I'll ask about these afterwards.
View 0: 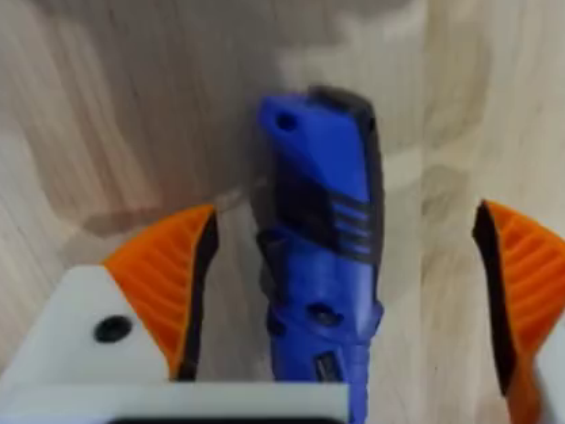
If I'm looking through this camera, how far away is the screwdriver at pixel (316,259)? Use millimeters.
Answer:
approximately 197 millimeters
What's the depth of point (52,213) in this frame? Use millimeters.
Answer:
approximately 196 millimeters
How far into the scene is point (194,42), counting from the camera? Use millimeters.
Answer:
approximately 177 millimeters
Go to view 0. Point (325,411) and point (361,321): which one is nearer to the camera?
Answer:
point (325,411)
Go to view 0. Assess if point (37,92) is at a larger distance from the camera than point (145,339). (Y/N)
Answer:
Y
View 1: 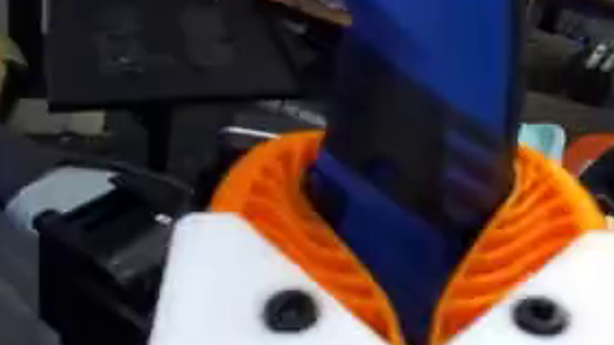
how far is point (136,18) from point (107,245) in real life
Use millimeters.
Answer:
approximately 707 millimeters
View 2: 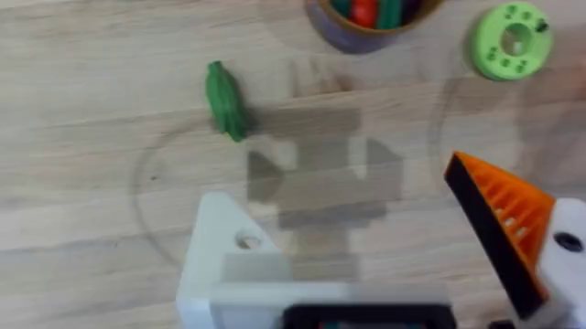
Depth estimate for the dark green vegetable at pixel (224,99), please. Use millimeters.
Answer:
approximately 386 millimeters
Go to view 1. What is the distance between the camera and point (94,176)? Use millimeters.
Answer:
approximately 428 millimeters
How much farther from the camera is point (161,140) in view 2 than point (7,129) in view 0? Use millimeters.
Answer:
228 millimeters
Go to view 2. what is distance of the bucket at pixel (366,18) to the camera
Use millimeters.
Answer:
approximately 356 millimeters
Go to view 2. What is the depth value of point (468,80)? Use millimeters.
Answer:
approximately 425 millimeters
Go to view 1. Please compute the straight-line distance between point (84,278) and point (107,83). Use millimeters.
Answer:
approximately 543 millimeters
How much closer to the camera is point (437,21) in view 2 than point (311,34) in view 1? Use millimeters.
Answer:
1039 millimeters
